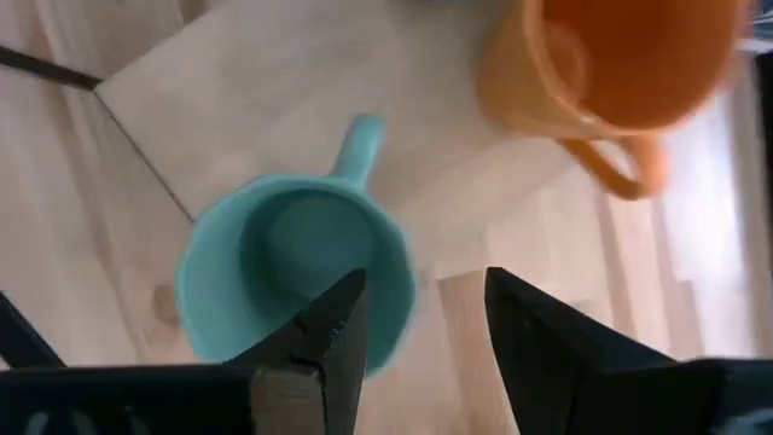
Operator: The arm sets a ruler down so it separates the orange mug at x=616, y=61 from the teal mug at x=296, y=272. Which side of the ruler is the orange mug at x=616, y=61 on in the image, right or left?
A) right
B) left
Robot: A
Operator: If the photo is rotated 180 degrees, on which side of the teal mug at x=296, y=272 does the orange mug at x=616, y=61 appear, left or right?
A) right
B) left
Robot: B
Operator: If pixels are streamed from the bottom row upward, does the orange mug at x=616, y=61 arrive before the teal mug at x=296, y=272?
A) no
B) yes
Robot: A
